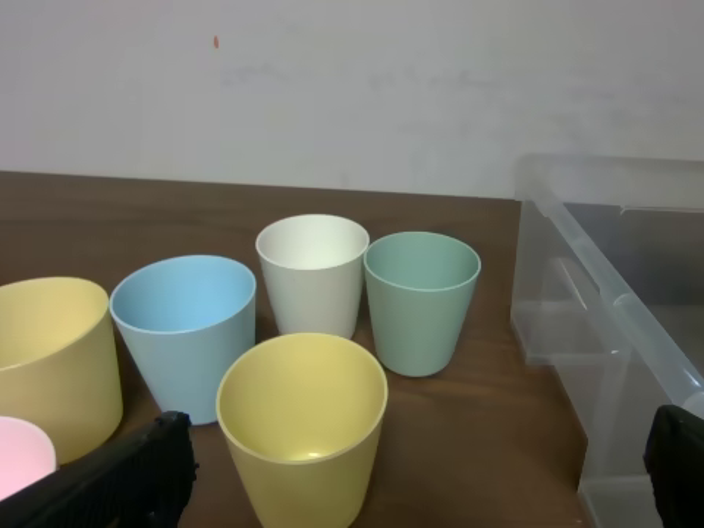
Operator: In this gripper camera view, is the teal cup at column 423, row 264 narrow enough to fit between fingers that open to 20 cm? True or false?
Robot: true
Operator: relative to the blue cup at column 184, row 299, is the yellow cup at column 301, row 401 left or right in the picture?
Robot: right
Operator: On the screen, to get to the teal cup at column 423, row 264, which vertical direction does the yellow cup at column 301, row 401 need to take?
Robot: up
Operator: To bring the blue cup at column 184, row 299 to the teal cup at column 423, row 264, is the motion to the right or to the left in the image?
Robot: right
